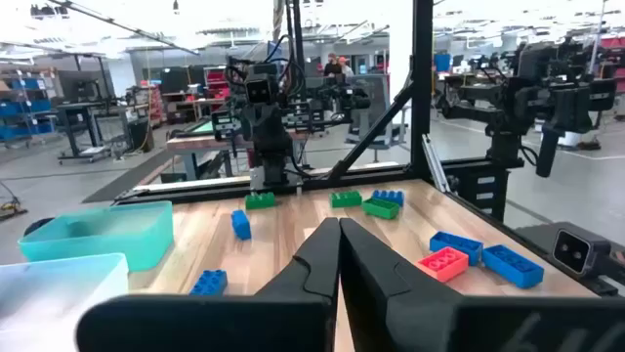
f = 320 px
Right or left: which way would the blue block at 504,262 need to move to be horizontally centred in the frame?
Answer:
Left
left or right: which way must the red-orange block at 443,264 be moved to line up with the gripper?
Answer:
Left
